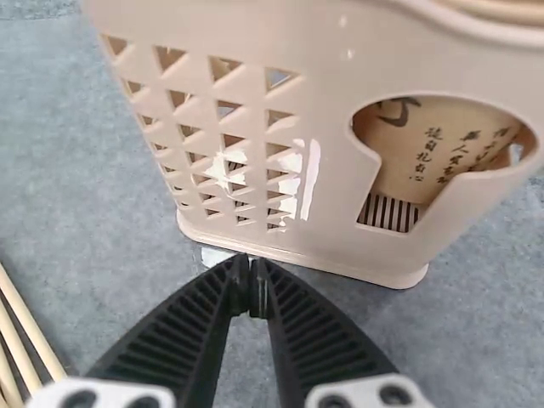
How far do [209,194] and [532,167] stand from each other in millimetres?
121

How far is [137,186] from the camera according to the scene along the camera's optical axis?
238 mm

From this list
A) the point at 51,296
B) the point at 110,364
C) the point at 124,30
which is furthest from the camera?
the point at 51,296

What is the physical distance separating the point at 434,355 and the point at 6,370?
8.26 inches

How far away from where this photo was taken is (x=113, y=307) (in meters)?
0.201

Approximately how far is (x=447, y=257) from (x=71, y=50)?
12.04 inches

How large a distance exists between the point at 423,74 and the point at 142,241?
0.590ft

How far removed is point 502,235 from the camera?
0.226m

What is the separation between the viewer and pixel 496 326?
201 millimetres

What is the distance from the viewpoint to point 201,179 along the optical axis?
0.165 m

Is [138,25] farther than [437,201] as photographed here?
No

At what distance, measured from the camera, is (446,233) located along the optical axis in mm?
153

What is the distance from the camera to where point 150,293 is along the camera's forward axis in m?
0.205

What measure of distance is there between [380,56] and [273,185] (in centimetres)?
7.4

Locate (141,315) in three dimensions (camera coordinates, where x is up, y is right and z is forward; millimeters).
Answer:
(-58, -72, 199)

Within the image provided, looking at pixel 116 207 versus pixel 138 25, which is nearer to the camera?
pixel 138 25

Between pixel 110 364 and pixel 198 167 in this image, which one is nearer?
pixel 110 364

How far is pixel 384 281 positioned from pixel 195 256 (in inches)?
4.14

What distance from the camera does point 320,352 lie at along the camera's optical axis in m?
0.088

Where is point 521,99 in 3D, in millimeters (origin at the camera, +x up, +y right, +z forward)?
(24, 55, 88)

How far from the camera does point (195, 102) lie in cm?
11.9

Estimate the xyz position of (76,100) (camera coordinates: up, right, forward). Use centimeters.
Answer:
(7.3, -14.4, 27.1)

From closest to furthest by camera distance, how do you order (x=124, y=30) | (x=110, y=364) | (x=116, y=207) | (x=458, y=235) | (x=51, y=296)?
(x=110, y=364), (x=124, y=30), (x=458, y=235), (x=51, y=296), (x=116, y=207)
